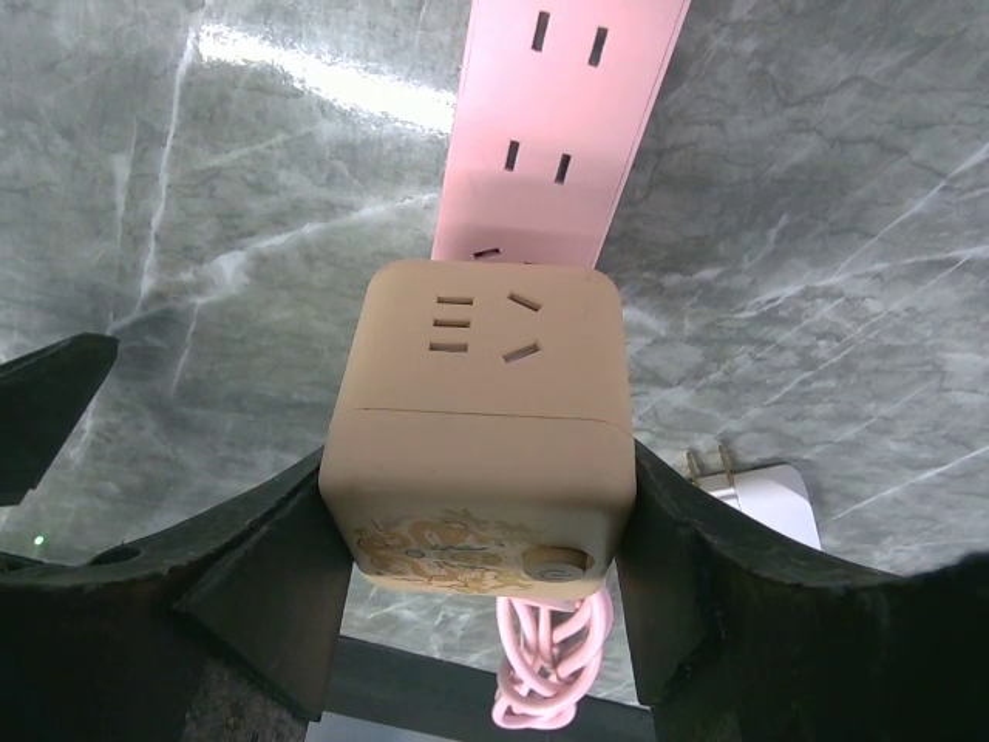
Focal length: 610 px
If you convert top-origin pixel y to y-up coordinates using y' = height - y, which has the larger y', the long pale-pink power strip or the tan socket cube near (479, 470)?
the long pale-pink power strip
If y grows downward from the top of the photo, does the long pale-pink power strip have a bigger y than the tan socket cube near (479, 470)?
no
